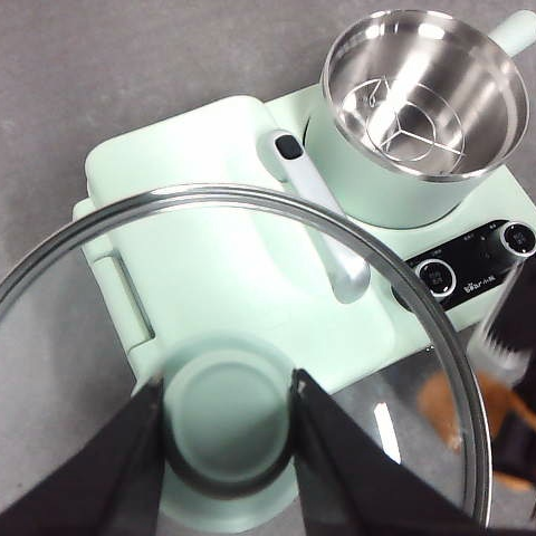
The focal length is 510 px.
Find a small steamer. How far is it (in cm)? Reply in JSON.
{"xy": [421, 112], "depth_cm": 44.3}
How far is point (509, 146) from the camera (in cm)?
37.3
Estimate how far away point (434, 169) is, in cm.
42.3
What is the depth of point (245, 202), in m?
0.181
